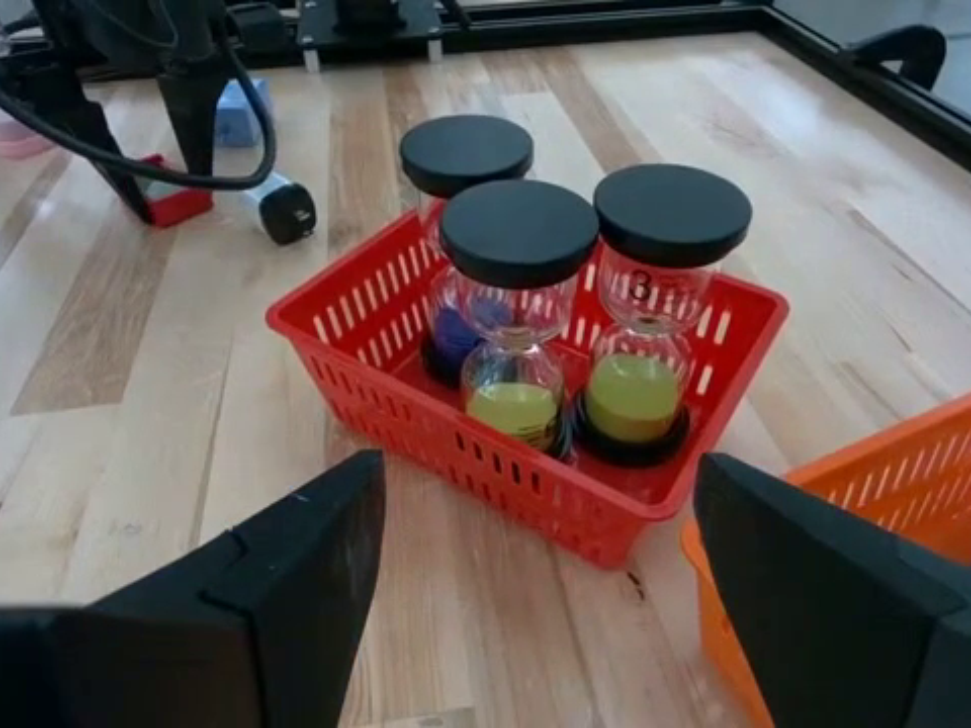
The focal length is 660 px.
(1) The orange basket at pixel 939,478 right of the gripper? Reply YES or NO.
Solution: YES
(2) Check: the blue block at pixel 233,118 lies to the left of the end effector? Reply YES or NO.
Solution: YES
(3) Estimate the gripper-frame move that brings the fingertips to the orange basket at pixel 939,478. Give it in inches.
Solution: You'd move 5.4 in to the right, 2.1 in down and 3.5 in forward.
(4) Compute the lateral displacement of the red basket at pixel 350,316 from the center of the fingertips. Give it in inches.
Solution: From here, 2.4 in to the left.
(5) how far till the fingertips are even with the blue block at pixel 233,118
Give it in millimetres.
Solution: 384 mm along the approach axis.
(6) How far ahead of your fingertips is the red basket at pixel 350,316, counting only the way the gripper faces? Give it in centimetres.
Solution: 15.6 cm along the approach axis.
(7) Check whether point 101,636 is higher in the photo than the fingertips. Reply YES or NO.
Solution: NO.
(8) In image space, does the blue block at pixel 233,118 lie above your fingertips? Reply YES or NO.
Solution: YES.
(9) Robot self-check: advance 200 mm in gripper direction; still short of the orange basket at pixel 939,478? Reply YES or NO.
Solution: NO
